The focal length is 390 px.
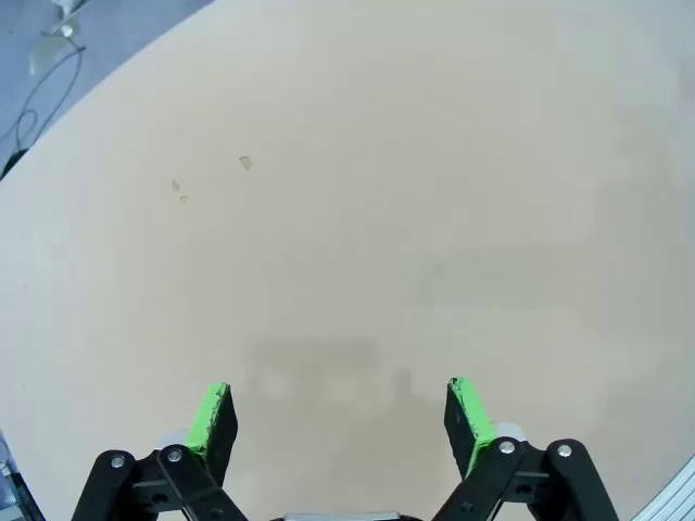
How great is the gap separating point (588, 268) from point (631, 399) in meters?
0.111

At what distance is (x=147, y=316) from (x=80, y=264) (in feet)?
0.270

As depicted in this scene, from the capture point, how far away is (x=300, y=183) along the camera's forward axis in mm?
275

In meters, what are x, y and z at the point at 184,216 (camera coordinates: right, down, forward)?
(-0.116, -0.039, 0.278)

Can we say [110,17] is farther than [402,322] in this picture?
Yes

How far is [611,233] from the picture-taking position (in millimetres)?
252

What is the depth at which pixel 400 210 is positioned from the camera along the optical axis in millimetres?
267

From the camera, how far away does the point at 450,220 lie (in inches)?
10.34

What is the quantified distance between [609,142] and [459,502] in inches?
12.37

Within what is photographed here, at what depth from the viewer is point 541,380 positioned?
0.789 feet

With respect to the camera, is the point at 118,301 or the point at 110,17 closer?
the point at 118,301

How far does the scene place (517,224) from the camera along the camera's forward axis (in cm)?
25.9

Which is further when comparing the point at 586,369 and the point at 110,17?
the point at 110,17

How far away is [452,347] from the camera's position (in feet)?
0.817

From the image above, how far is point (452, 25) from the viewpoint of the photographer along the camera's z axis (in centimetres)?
28.7

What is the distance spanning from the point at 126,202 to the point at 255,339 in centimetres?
15.5

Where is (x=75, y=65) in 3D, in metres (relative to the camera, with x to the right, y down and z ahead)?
(-1.243, -0.958, 1.379)

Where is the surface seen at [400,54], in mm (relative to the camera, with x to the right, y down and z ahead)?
(49, -174, 286)

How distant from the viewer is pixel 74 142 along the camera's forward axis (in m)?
0.299

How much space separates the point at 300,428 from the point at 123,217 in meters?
0.211

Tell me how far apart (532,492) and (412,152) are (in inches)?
9.22
